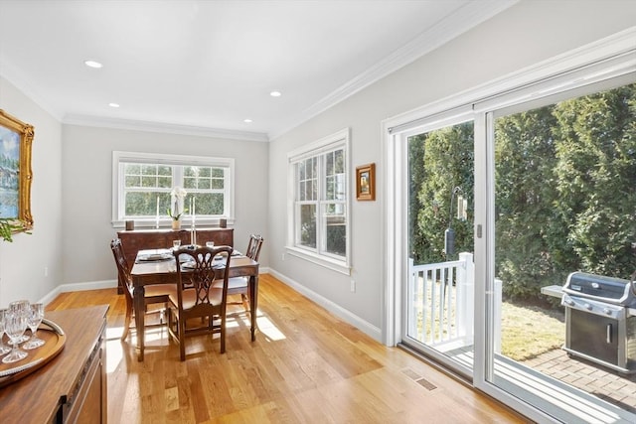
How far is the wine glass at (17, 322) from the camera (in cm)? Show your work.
Opposite edges: (18, 300), (17, 343)
True size ≈ 15.1 cm
Apparent size = √((18 - 17)² + (343 - 300)²) = 43 px
Focal length ≈ 340 px
Distance from the camera = focal length × true size / apparent size = 340 × 15.1 / 43 = 119.4 cm
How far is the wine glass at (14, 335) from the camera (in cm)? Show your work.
Opposite edges: (17, 309), (14, 362)
True size ≈ 17.5 cm
Apparent size = √((17 - 14)² + (362 - 309)²) = 53 px
Distance from the camera = focal length × true size / apparent size = 340 × 17.5 / 53 = 112.3 cm
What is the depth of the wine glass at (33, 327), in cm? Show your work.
Opposite edges: (40, 303), (32, 349)
True size ≈ 17.1 cm
Apparent size = √((40 - 32)² + (349 - 303)²) = 47 px
Distance from the camera = focal length × true size / apparent size = 340 × 17.1 / 47 = 123.7 cm
